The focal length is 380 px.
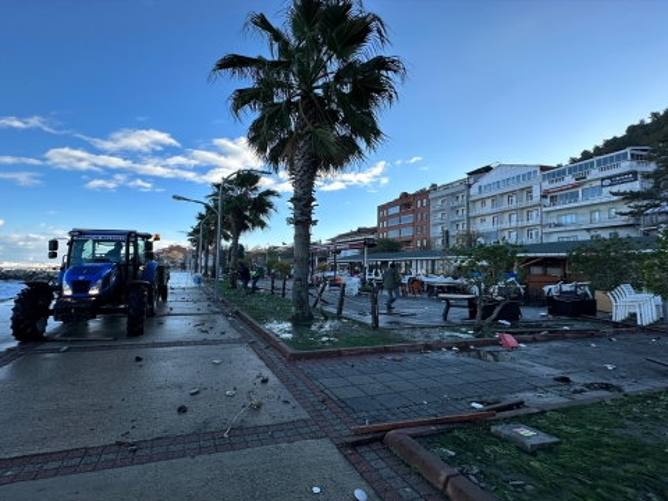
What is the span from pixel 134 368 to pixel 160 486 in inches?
152

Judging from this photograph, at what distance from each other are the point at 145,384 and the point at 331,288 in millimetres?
20405

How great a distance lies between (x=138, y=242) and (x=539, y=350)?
10.8 meters

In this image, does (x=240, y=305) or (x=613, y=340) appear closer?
(x=613, y=340)

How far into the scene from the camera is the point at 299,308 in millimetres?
10150

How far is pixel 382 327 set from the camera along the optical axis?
9976mm

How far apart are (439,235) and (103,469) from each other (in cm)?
7711

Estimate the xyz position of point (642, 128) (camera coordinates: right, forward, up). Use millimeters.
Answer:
(54740, 72807, 21864)

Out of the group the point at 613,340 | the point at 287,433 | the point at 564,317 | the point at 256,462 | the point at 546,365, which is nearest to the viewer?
the point at 256,462

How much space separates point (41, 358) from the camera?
6.60 m

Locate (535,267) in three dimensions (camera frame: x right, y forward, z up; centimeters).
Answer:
(1109, 2216, -97)

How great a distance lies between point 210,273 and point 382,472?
45.0 m

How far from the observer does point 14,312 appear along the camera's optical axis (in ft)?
25.2

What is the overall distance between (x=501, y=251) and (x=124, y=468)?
890 centimetres

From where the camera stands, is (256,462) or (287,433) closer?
(256,462)

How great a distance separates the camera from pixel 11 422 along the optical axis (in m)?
3.83

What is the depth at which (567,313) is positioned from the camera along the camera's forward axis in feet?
43.3

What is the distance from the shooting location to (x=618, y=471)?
10.4ft

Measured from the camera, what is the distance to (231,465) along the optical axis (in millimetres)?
3168

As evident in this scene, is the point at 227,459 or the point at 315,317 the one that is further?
the point at 315,317

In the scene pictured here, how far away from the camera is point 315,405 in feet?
15.1

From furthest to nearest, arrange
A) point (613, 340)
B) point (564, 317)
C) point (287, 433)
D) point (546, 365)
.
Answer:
1. point (564, 317)
2. point (613, 340)
3. point (546, 365)
4. point (287, 433)

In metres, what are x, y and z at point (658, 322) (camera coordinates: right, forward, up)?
(9.29, 11.76, -2.07)
